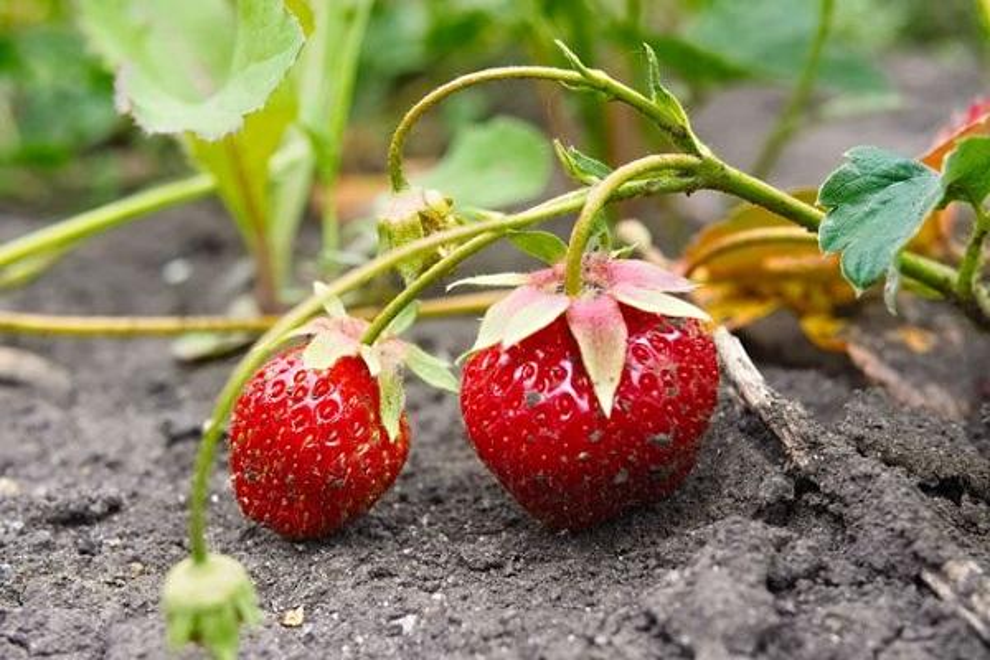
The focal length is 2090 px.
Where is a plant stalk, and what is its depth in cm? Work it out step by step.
Pixel: (339, 289)
Endpoints: (195, 462), (660, 180)
Span in pixels = √((660 − 195)² + (462 − 180)²) = 544 px
Actual span ≈ 6.2 cm
Depth = focal length × actual span ÷ span in pixels = 2090 × 6.2 ÷ 544 = 23.8 cm
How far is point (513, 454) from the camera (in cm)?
27.1
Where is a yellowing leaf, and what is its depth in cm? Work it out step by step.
Pixel: (768, 274)
Endpoints: (692, 243), (848, 304)
Span in pixels = √((848 − 692)² + (304 − 243)²) = 168 px
Actual span ≈ 2.8 cm
Depth = focal length × actual span ÷ span in pixels = 2090 × 2.8 ÷ 168 = 34.8 cm
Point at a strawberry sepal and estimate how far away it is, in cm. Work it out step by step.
Pixel: (586, 309)
Endpoints: (484, 319), (705, 312)
Span in pixels = √((705 − 484)² + (319 − 312)²) = 221 px
Actual span ≈ 2.8 cm
Depth = focal length × actual span ÷ span in pixels = 2090 × 2.8 ÷ 221 = 26.5 cm
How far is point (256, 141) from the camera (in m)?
0.374
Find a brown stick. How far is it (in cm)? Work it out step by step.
Pixel: (764, 400)
Endpoints: (715, 332), (810, 462)
Span in pixels = √((810 − 715)² + (462 − 332)²) = 161 px
Actual span ≈ 2.2 cm
Depth = focal length × actual span ÷ span in pixels = 2090 × 2.2 ÷ 161 = 28.6 cm
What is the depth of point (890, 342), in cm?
34.9
